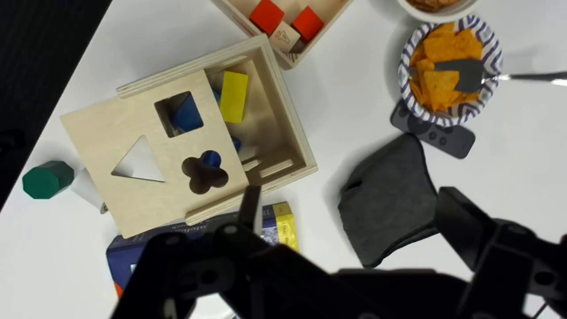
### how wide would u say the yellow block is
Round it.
3 cm

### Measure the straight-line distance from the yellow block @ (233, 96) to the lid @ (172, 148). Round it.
12 cm

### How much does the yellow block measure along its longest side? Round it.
6 cm

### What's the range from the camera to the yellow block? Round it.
39 cm

